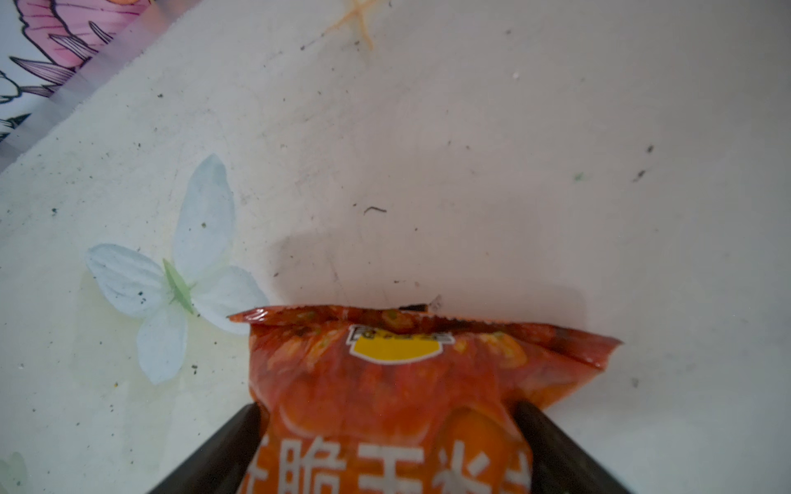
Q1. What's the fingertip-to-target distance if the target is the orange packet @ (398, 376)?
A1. roughly 0.032 metres

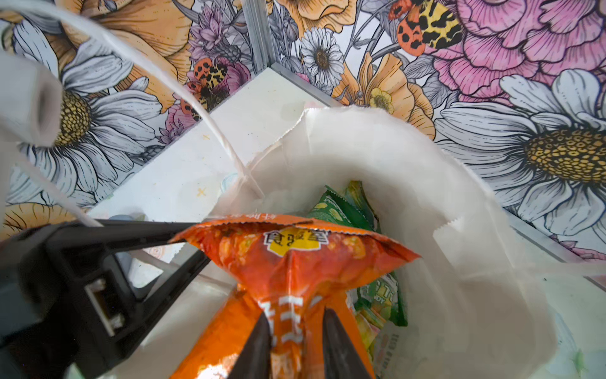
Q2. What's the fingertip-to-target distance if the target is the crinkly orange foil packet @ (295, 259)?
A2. roughly 0.026 metres

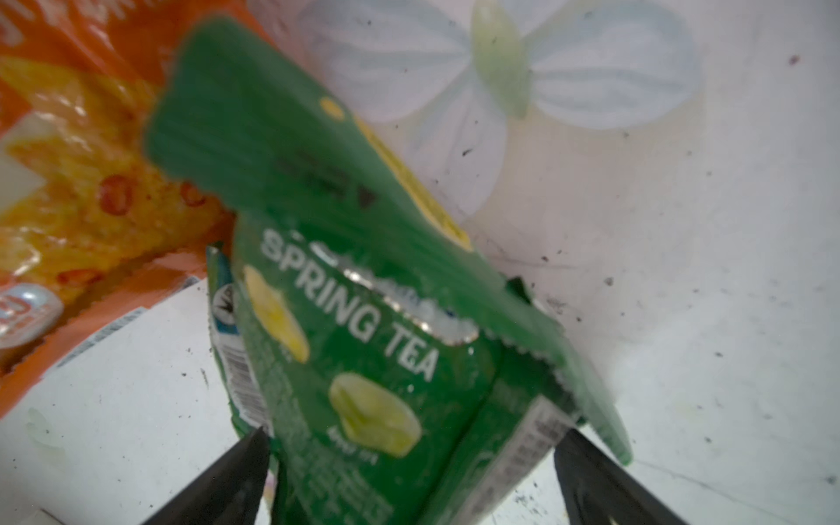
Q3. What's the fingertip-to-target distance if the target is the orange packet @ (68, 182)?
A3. roughly 0.112 metres

